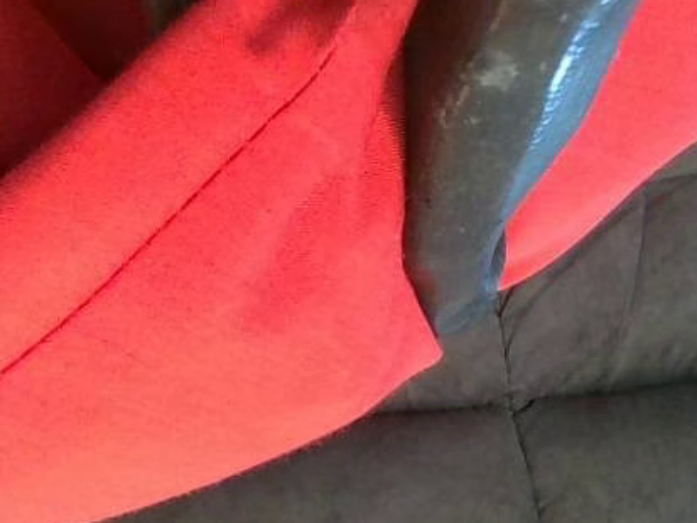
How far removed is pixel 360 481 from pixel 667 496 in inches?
10.50

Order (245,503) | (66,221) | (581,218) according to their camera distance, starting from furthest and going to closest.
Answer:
(245,503) → (581,218) → (66,221)

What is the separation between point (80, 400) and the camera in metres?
0.062

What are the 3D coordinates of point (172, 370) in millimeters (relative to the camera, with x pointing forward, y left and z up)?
(64, 17, -11)

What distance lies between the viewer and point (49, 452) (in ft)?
0.212

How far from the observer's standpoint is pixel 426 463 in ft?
1.887

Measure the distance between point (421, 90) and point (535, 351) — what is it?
619 millimetres

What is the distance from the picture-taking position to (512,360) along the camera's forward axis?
2.116ft

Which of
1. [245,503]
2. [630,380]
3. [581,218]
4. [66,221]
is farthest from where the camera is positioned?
[630,380]

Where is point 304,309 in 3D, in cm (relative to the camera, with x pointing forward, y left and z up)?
(6.6, 0.4, -0.5)

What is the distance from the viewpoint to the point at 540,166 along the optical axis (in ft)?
0.212

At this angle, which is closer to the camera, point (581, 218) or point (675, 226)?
point (581, 218)

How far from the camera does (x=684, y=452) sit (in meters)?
0.596

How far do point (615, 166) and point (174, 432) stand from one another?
0.229 feet

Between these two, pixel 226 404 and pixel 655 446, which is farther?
pixel 655 446

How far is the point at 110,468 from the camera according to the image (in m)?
0.070

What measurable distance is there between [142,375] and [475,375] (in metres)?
0.594

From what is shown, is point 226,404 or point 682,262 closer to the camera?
point 226,404

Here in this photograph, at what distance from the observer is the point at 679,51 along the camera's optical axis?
0.087m

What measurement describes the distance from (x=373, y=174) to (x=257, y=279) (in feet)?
0.049

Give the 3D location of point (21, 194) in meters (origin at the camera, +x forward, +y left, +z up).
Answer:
(0.053, 0.027, 0.006)

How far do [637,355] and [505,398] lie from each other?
0.427 feet

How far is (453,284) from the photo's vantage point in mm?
78
